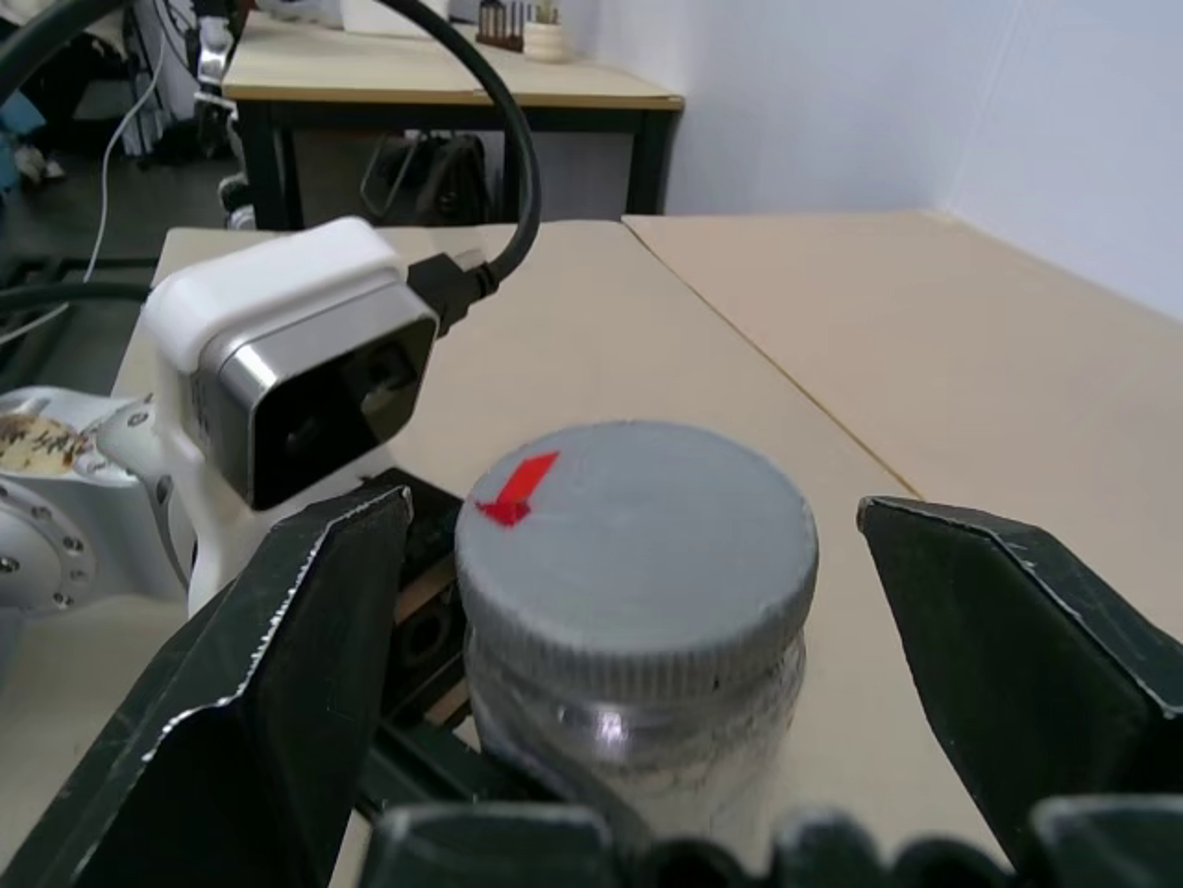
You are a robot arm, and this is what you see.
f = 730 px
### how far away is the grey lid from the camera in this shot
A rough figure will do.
8 centimeters

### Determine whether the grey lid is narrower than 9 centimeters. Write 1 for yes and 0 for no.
1

